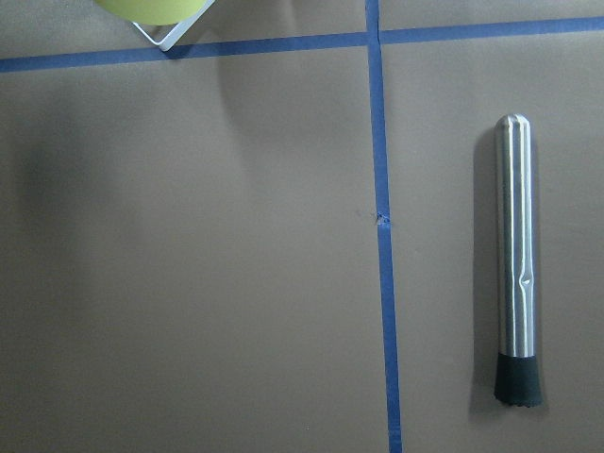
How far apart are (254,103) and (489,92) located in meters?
0.175

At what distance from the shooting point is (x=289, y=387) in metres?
0.344

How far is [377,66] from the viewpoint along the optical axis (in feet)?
1.070

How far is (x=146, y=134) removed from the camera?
332 mm

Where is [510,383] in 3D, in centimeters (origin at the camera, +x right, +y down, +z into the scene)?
(15.2, 11.3, 32.1)

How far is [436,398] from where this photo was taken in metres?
0.343

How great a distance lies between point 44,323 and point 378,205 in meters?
0.275

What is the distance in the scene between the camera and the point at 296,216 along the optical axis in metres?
0.334

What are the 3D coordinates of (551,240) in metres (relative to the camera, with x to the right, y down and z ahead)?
(0.189, 0.008, 0.333)

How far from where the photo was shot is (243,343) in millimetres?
342

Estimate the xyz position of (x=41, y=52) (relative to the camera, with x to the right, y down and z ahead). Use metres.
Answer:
(-0.196, -0.133, 0.328)

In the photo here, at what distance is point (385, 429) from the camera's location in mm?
345

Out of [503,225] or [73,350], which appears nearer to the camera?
[503,225]

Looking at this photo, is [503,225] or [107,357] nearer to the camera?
[503,225]

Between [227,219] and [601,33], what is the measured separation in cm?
31.1

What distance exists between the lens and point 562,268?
0.334 m

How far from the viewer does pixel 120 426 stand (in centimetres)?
34.8

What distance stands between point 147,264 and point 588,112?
35.2cm

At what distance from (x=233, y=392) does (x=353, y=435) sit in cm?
10.0

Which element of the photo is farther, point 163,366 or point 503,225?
point 163,366

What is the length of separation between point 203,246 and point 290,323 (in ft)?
0.293
